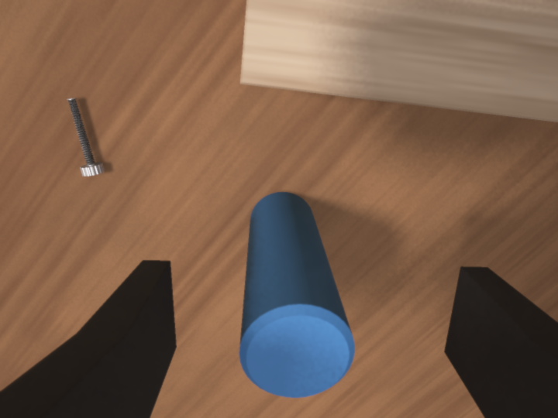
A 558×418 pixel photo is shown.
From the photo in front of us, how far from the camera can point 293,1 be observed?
82 millimetres

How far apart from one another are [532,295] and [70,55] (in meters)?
0.20

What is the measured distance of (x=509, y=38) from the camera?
0.281ft

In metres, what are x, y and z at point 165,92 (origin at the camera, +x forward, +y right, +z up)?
(0.128, -0.037, 0.038)

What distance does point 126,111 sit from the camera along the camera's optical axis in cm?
13.0

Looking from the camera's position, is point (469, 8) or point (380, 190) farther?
point (380, 190)

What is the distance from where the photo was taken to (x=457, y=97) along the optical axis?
0.295 feet

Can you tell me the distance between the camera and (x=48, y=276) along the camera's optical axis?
15.1cm

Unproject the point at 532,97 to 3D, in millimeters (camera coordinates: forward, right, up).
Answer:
(90, 59, 26)

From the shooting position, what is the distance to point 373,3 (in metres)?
0.08

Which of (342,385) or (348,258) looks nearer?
(348,258)

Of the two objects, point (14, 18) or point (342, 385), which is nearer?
point (14, 18)

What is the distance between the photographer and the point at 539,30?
8.5cm

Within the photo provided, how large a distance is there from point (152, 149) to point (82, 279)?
6.0 cm

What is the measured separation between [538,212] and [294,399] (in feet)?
0.42

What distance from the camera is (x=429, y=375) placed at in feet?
0.58

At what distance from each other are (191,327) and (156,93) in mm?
93
